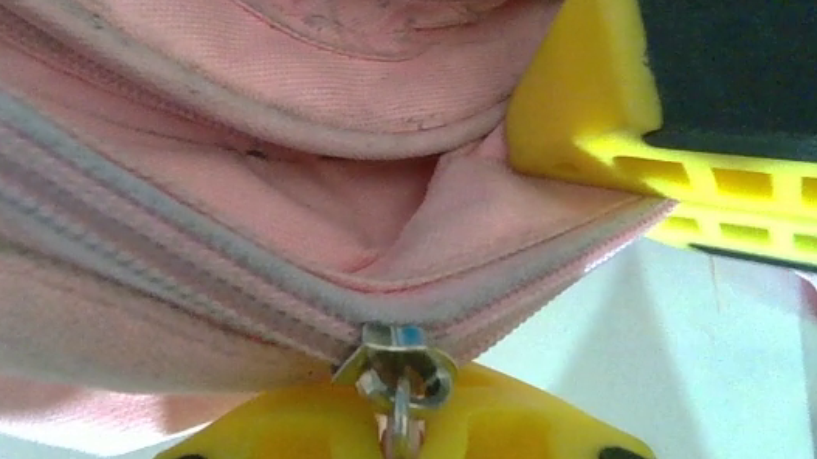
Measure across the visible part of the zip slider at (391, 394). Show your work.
Physical size: about 1.3 cm
Edge pixels: (339, 367), (429, 413)
Apparent size = sqrt((429 - 339)^2 + (413 - 367)^2) = 101 px
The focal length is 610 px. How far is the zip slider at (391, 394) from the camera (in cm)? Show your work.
Depth = focal length * physical size / apparent size = 610 * 1.3 / 101 = 7.9 cm
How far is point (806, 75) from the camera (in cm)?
6.6
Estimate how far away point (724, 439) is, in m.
0.181
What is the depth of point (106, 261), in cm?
7.6
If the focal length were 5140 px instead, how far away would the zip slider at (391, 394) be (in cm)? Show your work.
Depth = focal length * physical size / apparent size = 5140 * 1.3 / 101 = 66.2 cm
